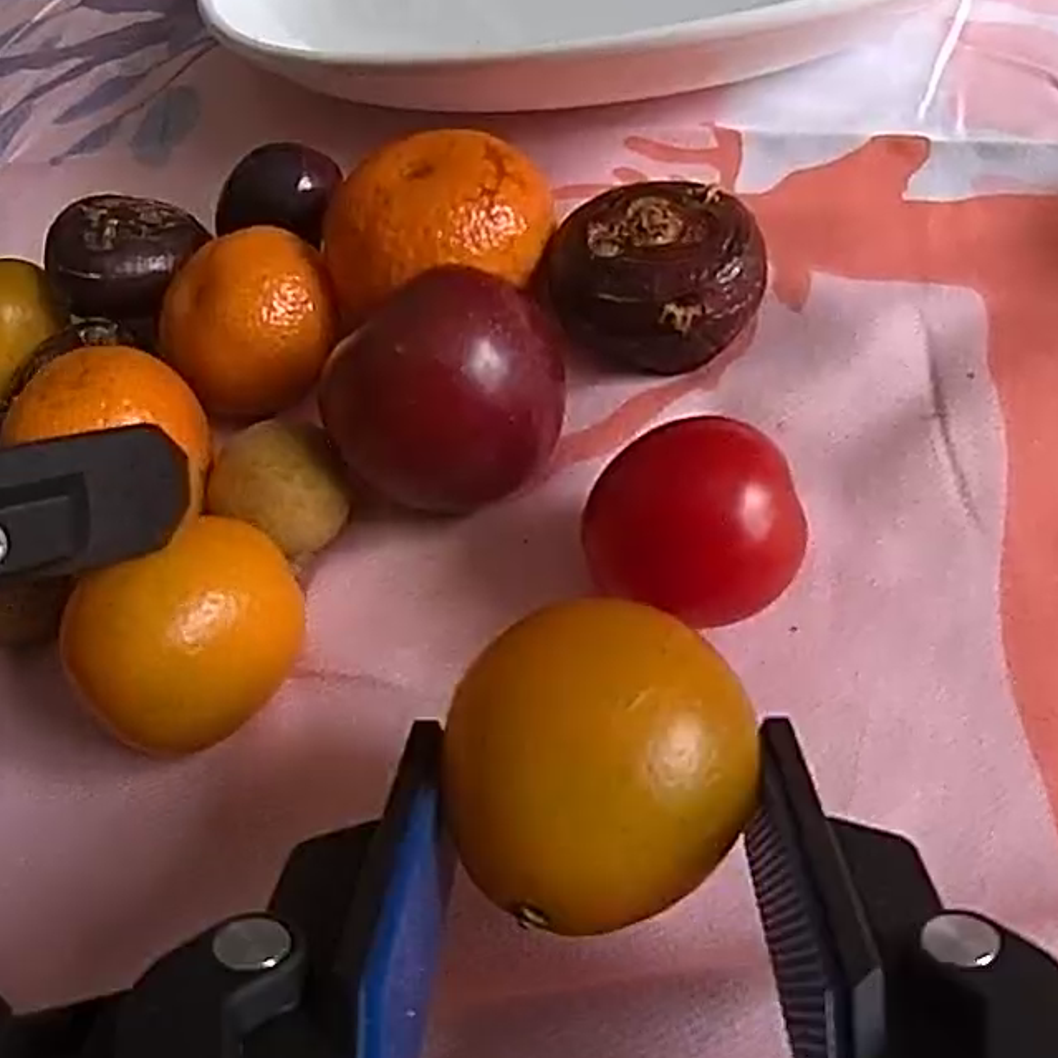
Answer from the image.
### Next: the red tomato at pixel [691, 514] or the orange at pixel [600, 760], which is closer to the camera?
orange

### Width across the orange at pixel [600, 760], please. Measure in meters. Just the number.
0.033

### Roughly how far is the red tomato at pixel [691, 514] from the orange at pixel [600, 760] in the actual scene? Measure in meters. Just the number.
0.048

